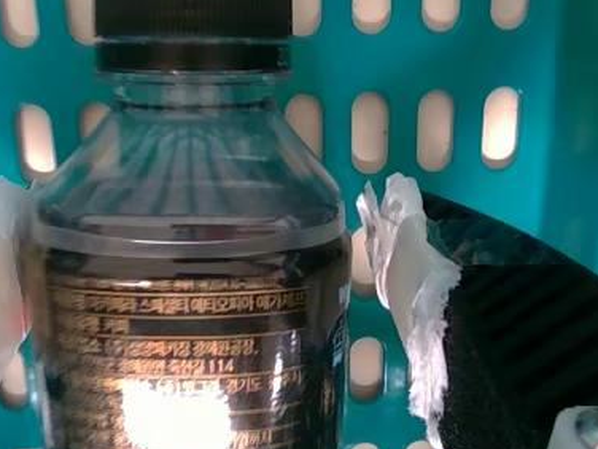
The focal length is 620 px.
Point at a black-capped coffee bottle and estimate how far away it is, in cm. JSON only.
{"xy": [196, 359], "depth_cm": 10.3}
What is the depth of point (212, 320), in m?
0.101
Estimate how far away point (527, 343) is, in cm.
8.5
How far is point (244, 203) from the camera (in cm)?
10.4
